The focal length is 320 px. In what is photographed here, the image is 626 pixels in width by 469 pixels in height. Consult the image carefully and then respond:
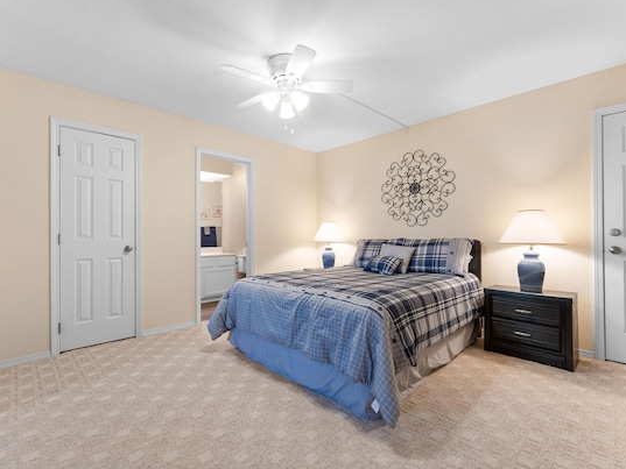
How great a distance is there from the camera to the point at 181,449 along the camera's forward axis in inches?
62.0

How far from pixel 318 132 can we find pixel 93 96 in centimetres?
256

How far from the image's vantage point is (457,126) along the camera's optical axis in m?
3.69

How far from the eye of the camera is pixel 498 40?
7.67 feet

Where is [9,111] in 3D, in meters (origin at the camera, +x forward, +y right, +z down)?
(2.55, -2.54, -1.03)

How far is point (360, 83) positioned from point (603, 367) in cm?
307

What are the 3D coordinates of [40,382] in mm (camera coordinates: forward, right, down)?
(2240, -1986, 1077)

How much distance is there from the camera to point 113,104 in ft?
10.3

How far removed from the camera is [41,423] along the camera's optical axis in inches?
68.9

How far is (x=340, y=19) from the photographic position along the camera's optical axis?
2053 millimetres

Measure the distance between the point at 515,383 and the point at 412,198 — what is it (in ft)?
7.68

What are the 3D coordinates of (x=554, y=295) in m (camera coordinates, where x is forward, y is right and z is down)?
(2.72, 1.96, 0.49)

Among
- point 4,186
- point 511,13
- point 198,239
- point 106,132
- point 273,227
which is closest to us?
point 511,13

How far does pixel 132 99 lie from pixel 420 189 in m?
3.39

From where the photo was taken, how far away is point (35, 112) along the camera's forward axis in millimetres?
2673

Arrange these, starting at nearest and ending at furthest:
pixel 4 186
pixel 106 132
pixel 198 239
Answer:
1. pixel 4 186
2. pixel 106 132
3. pixel 198 239

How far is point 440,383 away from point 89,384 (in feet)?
8.22

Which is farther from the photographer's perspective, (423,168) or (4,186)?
(423,168)

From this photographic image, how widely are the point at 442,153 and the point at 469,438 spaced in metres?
3.00

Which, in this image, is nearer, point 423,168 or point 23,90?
point 23,90

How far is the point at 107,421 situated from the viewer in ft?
5.84

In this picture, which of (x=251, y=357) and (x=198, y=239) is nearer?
(x=251, y=357)

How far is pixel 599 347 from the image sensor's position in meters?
2.82
